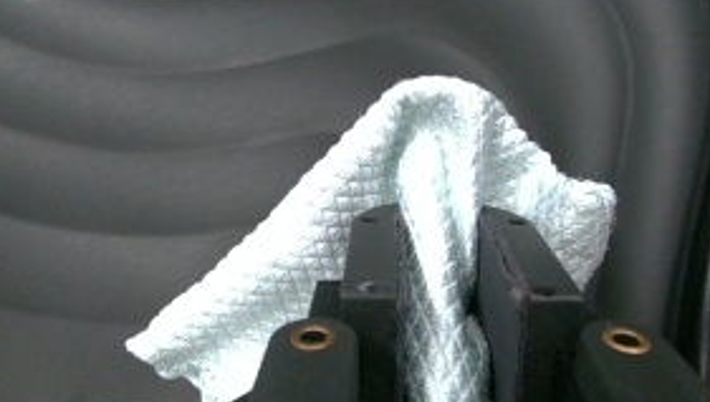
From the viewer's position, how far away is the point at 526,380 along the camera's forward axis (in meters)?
0.079

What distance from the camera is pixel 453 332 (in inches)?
3.68

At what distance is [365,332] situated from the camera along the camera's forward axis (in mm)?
79

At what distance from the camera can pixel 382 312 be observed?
0.078 meters

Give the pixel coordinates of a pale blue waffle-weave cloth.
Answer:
(443, 286)

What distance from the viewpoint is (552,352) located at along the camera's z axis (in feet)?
0.255
